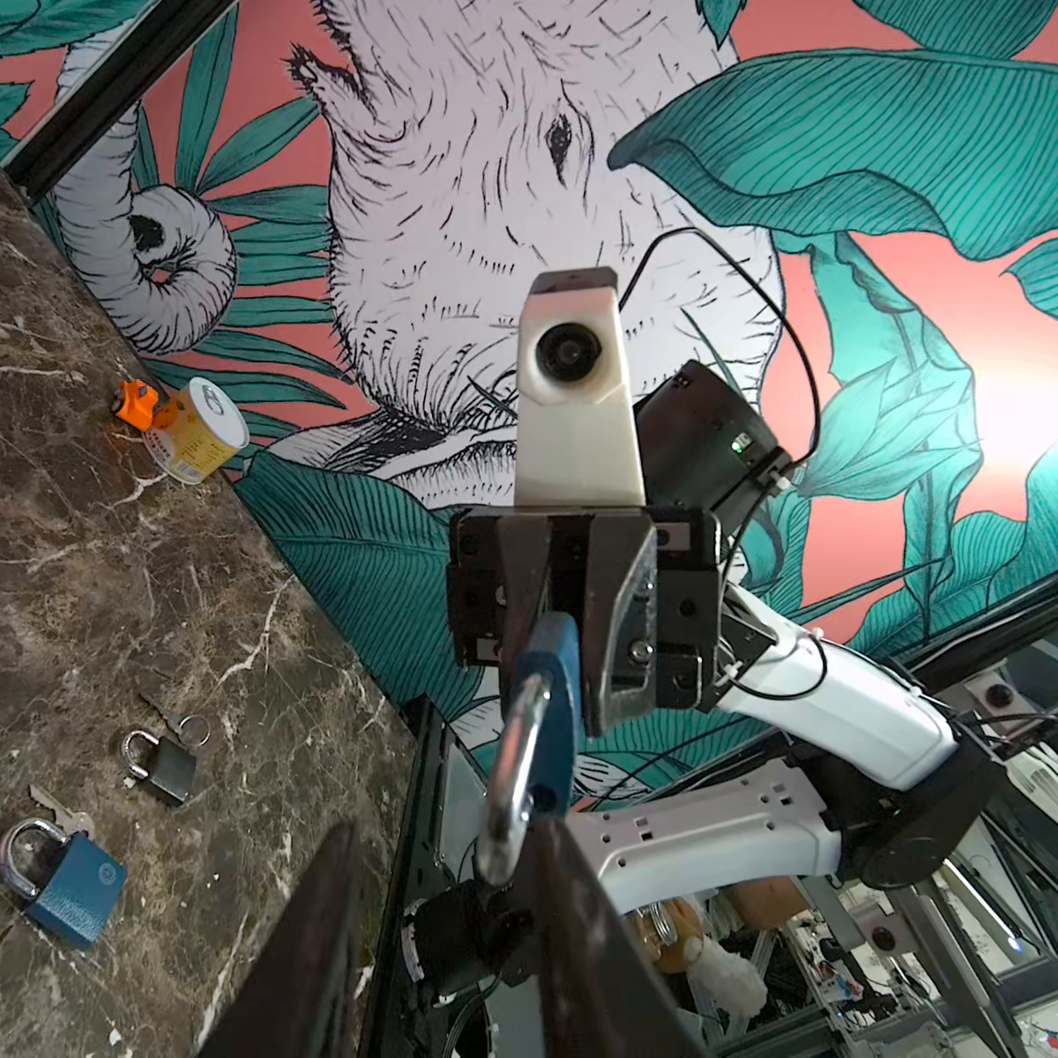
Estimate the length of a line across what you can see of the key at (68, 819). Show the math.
Actual size ≈ 3.4 cm
Opposite edges: (34, 800), (92, 833)
Size in pixels = √((92 - 34)² + (833 - 800)²) = 67 px
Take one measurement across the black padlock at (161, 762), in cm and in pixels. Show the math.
Actual size ≈ 5.1 cm
Opposite edges: (123, 736), (193, 785)
Size in pixels = √((193 - 123)² + (785 - 736)²) = 85 px
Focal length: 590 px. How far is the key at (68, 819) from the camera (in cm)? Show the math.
Depth = focal length · actual size / size in pixels = 590 · 3.4 / 67 = 29.9 cm
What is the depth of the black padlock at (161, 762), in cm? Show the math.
Depth = focal length · actual size / size in pixels = 590 · 5.1 / 85 = 35.4 cm
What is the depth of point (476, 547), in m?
0.23
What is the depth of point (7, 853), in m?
0.28
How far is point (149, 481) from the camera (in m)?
0.53
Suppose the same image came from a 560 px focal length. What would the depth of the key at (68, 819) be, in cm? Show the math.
Depth = focal length · actual size / size in pixels = 560 · 3.4 / 67 = 28.4 cm
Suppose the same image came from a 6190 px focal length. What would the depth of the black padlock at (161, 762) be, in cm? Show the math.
Depth = focal length · actual size / size in pixels = 6190 · 5.1 / 85 = 371.4 cm
